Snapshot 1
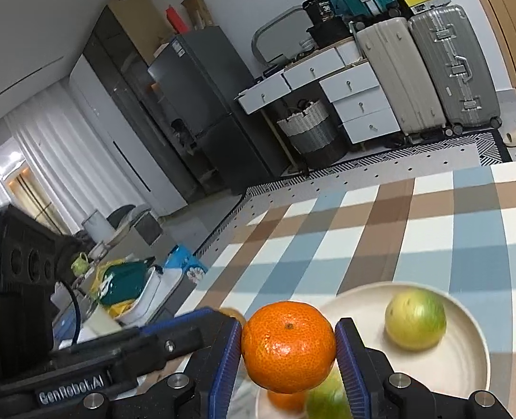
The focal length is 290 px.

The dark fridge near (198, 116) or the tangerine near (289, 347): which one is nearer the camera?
the tangerine

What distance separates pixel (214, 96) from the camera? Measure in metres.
2.11 meters

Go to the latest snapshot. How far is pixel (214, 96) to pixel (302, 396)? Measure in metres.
2.20 meters

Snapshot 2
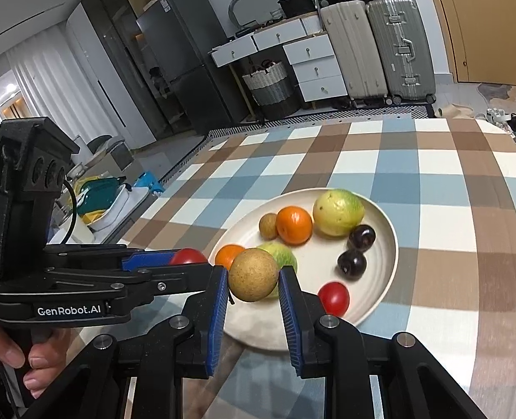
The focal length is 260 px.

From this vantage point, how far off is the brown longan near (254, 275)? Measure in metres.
0.12 meters

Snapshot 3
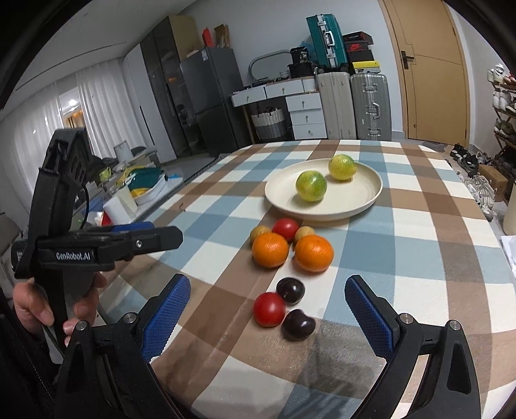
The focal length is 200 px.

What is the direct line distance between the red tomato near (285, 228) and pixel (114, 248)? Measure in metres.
0.19 meters

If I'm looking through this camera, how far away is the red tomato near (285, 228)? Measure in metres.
0.24 meters

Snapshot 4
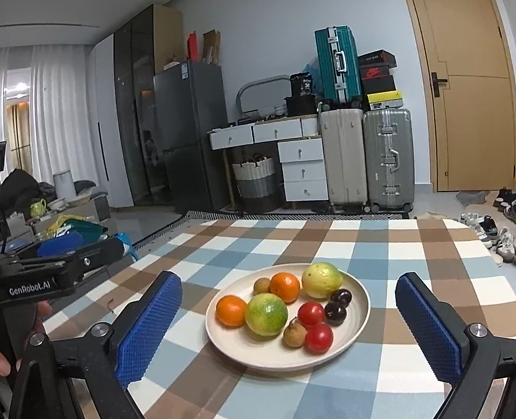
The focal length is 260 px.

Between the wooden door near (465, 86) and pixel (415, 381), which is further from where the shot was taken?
the wooden door near (465, 86)

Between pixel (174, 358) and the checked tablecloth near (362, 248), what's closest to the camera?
pixel (174, 358)

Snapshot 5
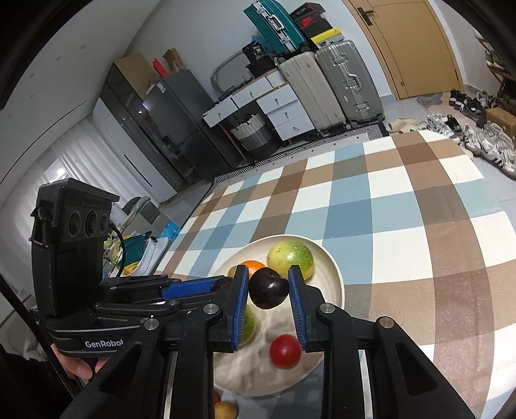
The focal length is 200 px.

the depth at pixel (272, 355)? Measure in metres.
0.15 meters

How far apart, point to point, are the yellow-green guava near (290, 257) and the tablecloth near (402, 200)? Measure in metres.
0.17 meters

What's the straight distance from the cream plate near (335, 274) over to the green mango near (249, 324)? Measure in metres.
0.10 meters

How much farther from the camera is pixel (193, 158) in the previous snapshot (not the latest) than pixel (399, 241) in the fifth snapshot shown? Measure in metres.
2.17 meters

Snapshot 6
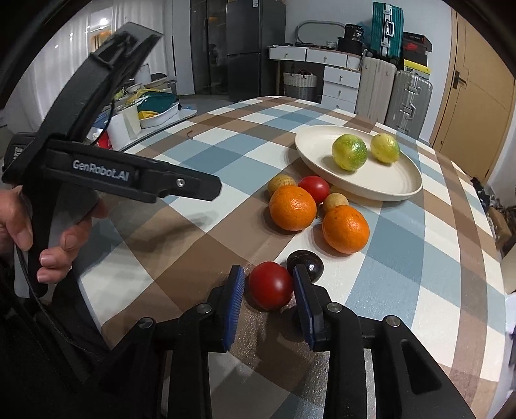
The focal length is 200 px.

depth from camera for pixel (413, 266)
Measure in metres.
0.15 meters

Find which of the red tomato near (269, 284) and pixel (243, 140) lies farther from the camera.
pixel (243, 140)

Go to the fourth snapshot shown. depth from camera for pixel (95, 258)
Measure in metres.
0.17 meters

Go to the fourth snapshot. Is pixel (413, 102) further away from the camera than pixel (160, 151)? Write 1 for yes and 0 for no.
0

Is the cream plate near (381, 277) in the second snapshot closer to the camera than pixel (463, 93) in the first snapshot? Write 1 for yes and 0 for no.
1

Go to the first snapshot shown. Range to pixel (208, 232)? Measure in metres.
2.30 meters

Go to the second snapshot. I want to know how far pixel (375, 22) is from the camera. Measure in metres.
1.15 meters

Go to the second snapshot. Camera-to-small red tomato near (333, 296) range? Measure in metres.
0.19 meters

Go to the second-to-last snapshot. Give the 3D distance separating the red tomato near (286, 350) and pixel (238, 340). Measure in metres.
0.10 meters

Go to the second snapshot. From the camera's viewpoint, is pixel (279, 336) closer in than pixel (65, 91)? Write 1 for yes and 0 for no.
1

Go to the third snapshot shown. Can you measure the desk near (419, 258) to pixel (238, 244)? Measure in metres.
0.24 meters

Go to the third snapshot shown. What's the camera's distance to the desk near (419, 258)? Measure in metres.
0.18 meters

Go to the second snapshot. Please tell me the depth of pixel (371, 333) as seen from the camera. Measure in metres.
0.18 meters

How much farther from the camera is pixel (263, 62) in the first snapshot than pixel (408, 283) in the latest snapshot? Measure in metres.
2.13 meters

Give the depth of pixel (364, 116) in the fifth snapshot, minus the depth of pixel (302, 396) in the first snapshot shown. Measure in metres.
1.11 meters

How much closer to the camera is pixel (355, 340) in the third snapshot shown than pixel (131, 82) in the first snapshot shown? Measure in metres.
2.44 meters

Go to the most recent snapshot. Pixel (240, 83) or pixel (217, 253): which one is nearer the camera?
pixel (217, 253)

